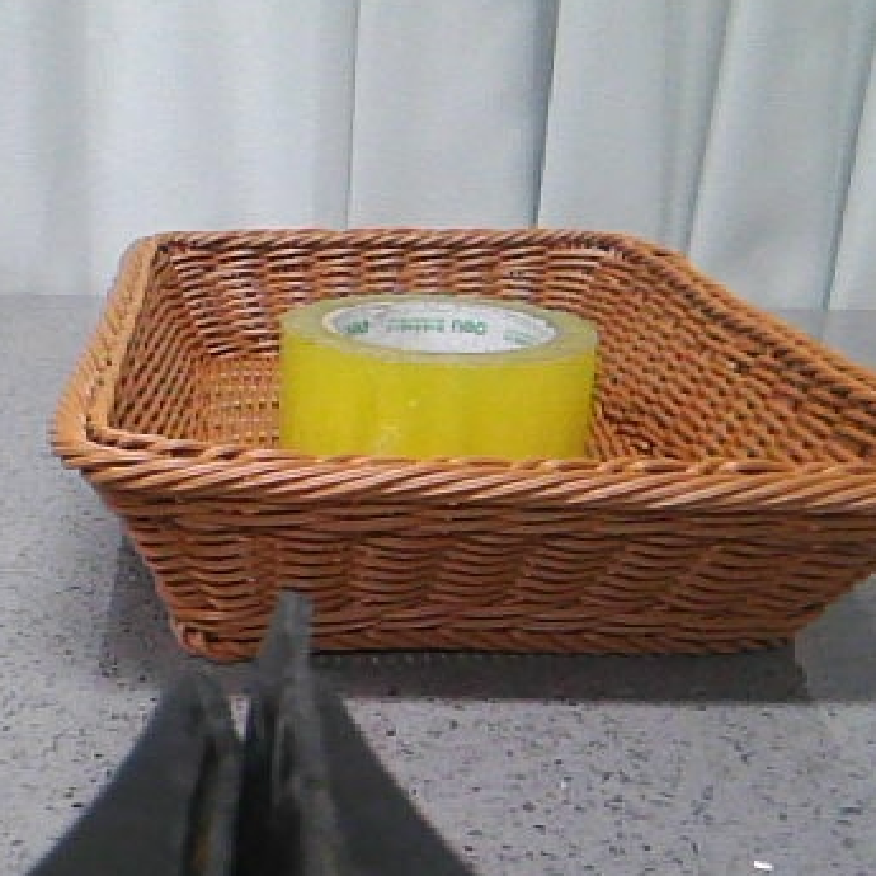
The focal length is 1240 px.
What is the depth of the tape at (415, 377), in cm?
41.6
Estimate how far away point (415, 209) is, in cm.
76.3
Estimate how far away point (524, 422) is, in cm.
40.0
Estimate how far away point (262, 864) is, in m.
0.094
